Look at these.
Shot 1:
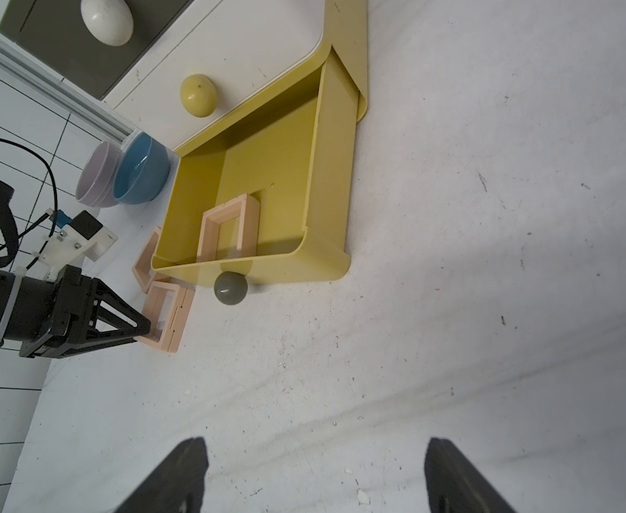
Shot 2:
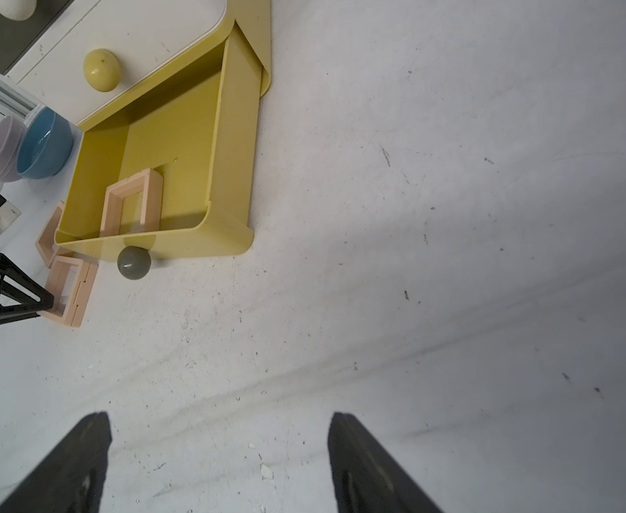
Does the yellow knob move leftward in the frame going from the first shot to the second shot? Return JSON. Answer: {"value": "yes"}
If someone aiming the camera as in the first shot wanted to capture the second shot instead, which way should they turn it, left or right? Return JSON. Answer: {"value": "right"}
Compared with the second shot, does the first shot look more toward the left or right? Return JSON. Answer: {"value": "left"}
